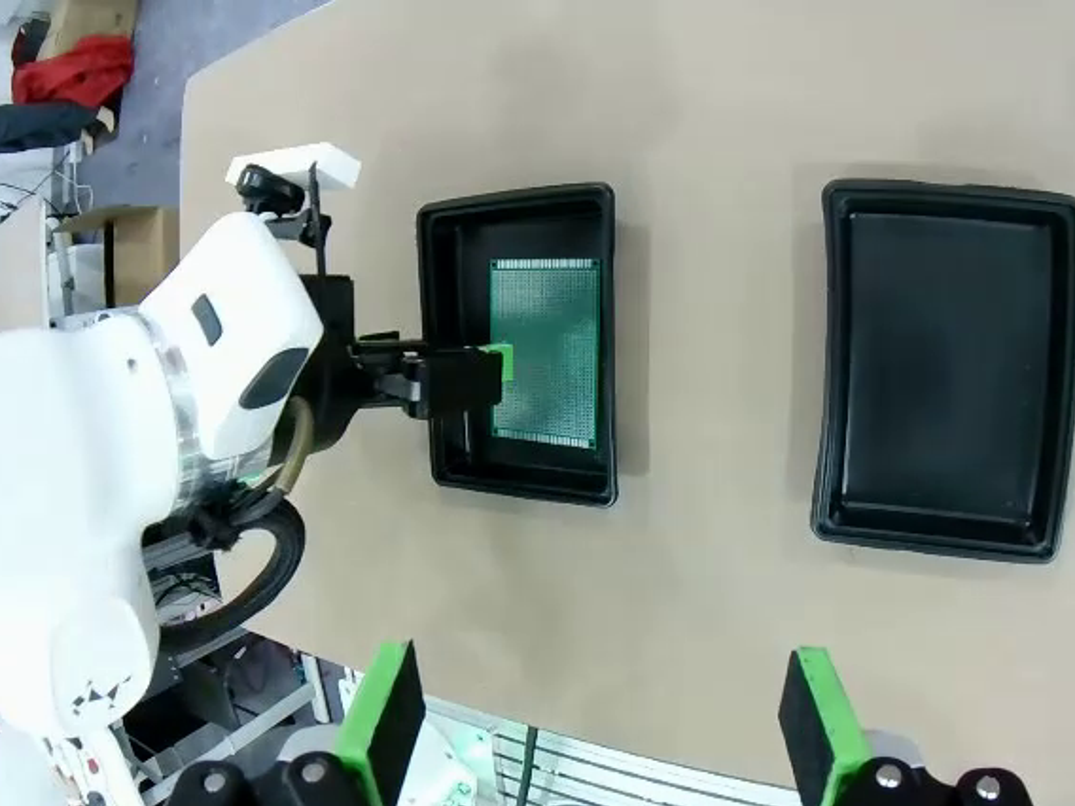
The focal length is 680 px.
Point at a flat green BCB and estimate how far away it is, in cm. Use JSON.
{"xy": [549, 349], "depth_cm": 42.9}
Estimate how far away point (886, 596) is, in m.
0.38
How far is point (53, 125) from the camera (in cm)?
165.8
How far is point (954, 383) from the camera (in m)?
0.33
